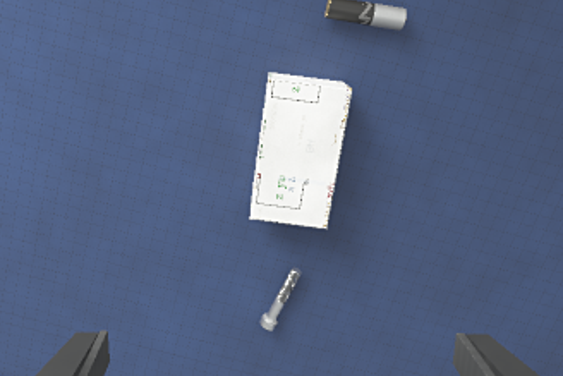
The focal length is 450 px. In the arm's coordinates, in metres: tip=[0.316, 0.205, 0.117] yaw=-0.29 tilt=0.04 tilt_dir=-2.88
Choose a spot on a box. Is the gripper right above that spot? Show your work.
Box: at (299, 150)
Spot straight below the gripper: (270, 152)
Gap right in the picture: about 0.019 m
Gap up in the picture: about 0.003 m
Picture right, in the arm's axes = (cos(yaw), sin(yaw)) = (cos(-0.29), sin(-0.29)) = (0.958, -0.286)
Picture up, in the arm's axes = (-sin(yaw), cos(yaw)) = (0.286, 0.958)
Move = gap right * picture right + gap up * picture up = 0.019 * (0.958, -0.286) + 0.003 * (0.286, 0.958) = (0.019, -0.003) m
Goal = tip + move = (0.316, 0.205) + (0.019, -0.003) = (0.335, 0.202) m
Length of the move = sqrt(0.019^2 + (-0.003)^2) = 0.019 m
Lined up (within 0.02 m)? 0.019 < 0.02, so yes
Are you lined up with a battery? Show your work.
Battery: at (366, 12)
Spot straight below the gripper: (270, 152)
Gap right in the picture: about 0.060 m
Gap up in the picture: about 0.088 m
Picture right, in the arm's axes = (cos(yaw), sin(yaw)) = (cos(-0.29), sin(-0.29)) = (0.958, -0.286)
Picture up, in the arm's axes = (-sin(yaw), cos(yaw)) = (0.286, 0.958)
Move = gap right * picture right + gap up * picture up = 0.060 * (0.958, -0.286) + 0.088 * (0.286, 0.958) = (0.083, 0.067) m
Goal = tip + move = (0.316, 0.205) + (0.083, 0.067) = (0.399, 0.272) m
Length of the move = sqrt(0.083^2 + 0.067^2) = 0.107 m
Lined up (within 0.02 m)? 0.107 >= 0.02, so no
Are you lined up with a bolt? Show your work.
Bolt: at (280, 299)
Spot straight below the gripper: (270, 152)
Gap right in the picture: about 0.011 m
Gap up in the picture: about -0.125 m
Picture right, in the arm's axes = (cos(yaw), sin(yaw)) = (cos(-0.29), sin(-0.29)) = (0.958, -0.286)
Picture up, in the arm's axes = (-sin(yaw), cos(yaw)) = (0.286, 0.958)
Move = gap right * picture right + gap up * picture up = 0.011 * (0.958, -0.286) + (-0.125) * (0.286, 0.958) = (-0.025, -0.123) m
Goal = tip + move = (0.316, 0.205) + (-0.025, -0.123) = (0.291, 0.082) m
Length of the move = sqrt((-0.025)^2 + (-0.123)^2) = 0.126 m
Lined up (within 0.02 m)? 0.126 >= 0.02, so no
